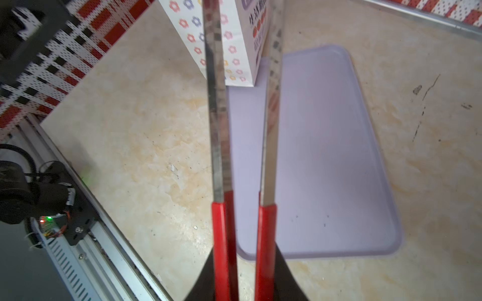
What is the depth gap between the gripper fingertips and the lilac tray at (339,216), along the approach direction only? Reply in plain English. The lilac tray at (339,216) lies ahead of the gripper tips, along the gripper axis, by 0.141 metres.
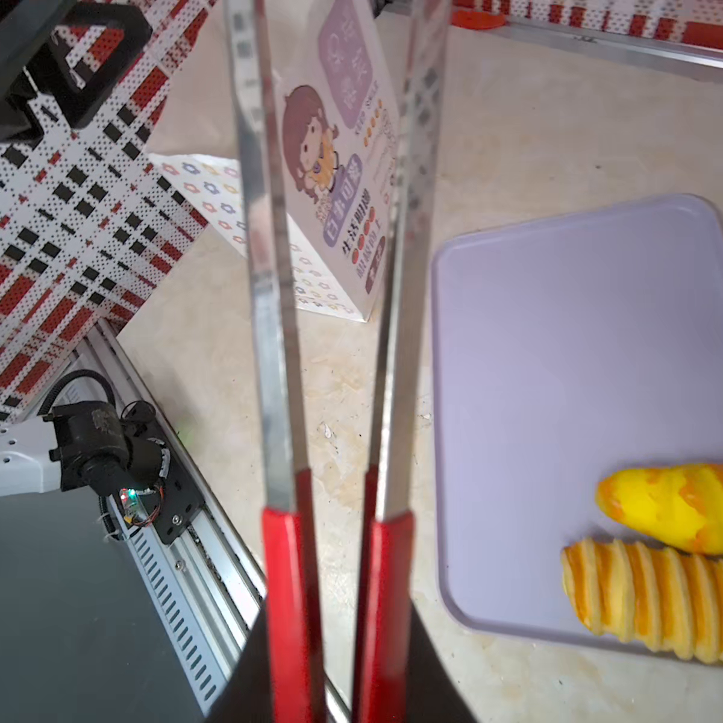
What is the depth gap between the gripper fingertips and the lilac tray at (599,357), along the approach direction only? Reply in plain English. The lilac tray at (599,357) lies ahead of the gripper tips, along the gripper axis, by 0.281 metres.
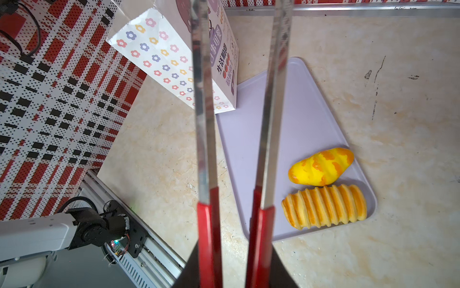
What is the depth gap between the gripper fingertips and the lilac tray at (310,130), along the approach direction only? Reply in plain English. The lilac tray at (310,130) lies ahead of the gripper tips, along the gripper axis, by 0.282 metres.
